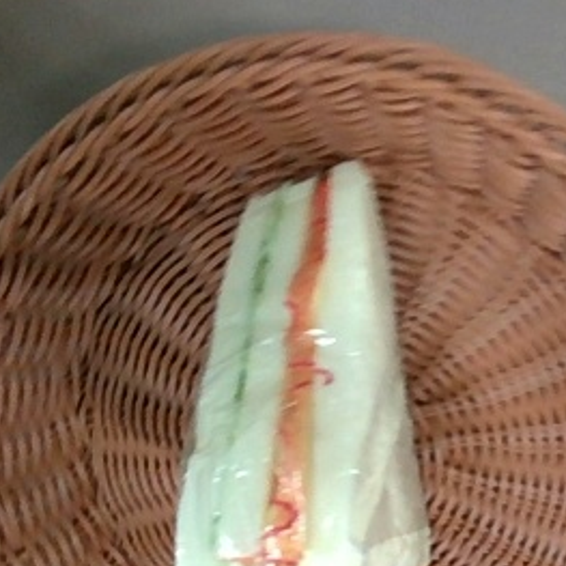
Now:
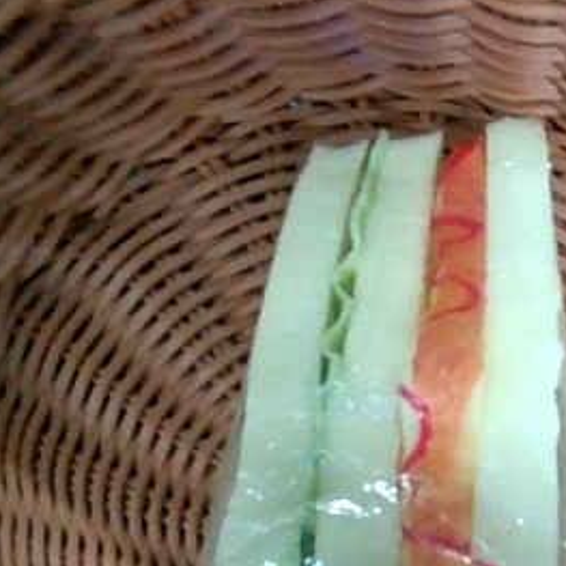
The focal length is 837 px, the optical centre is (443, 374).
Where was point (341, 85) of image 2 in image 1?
[259, 159]
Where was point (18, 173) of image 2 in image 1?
[88, 242]
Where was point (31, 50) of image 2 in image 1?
[87, 176]
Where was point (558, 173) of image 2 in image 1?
[390, 186]
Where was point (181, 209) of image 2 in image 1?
[183, 248]
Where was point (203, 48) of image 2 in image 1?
[178, 155]
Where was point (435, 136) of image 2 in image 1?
[314, 178]
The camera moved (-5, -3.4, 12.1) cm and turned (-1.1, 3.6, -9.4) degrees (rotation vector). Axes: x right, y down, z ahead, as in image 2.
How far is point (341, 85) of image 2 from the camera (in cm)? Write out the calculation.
In image 1: (259, 159)
Lens distortion: small
Corrected for the turn = (259, 159) rotated by (1.1, -3.6, 9.4) degrees = (242, 106)
Disparity in x = 242 - 341 = -99 px
Pixels from centre = 242 - 443 = -201 px
Depth = (focal length × move right - pixels from centre × move ahead) / disparity = (837 × (-5) - (-201) × 12.1) / (-99) = (-4185 - (-2432.1)) / (-99) = -1752.9 / (-99) = 17.7 cm
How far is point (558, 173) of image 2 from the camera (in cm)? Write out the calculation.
In image 1: (390, 186)
Lens distortion: small
Corrected for the turn = (390, 186) rotated by (1.1, -3.6, 9.4) degrees = (370, 158)
Disparity in x = 370 - 558 = -188 px
Pixels from centre = 370 - 443 = -73 px
Depth = (focal length × move right - pixels from centre × move ahead) / disparity = (837 × (-5) - (-73) × 12.1) / (-188) = (-4185 - (-883.3)) / (-188) = -3301.7 / (-188) = 17.6 cm
